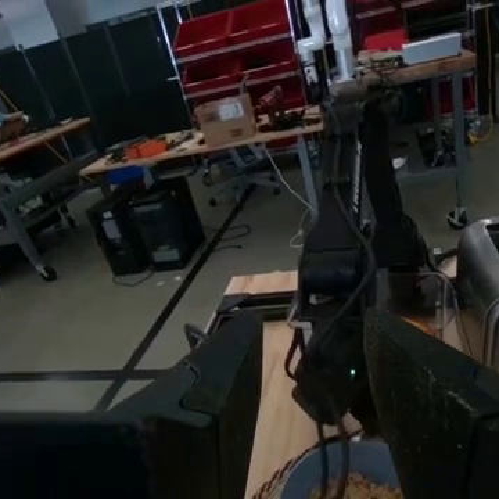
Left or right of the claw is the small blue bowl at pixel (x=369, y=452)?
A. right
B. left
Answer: A
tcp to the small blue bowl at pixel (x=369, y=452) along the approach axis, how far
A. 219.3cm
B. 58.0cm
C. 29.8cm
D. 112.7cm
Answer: C
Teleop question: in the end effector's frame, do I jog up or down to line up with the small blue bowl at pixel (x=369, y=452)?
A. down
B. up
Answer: A
